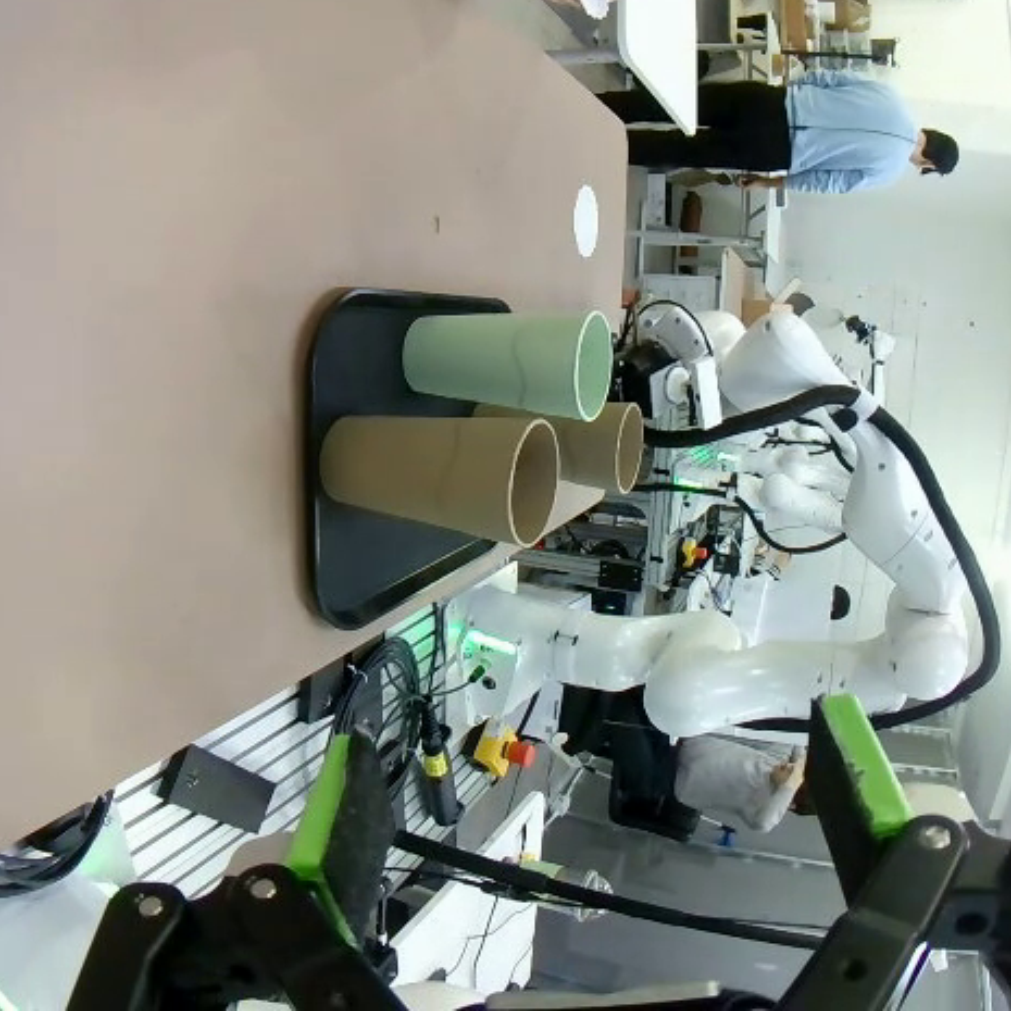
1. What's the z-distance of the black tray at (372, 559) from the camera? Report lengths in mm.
641 millimeters
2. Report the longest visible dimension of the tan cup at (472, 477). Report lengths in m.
0.169 meters
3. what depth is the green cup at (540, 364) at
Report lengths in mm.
584 millimeters
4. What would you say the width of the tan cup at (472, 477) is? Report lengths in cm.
7.3 centimeters
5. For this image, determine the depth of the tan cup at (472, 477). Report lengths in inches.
19.7 inches
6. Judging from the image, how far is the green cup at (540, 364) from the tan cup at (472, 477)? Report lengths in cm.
12.8 centimeters
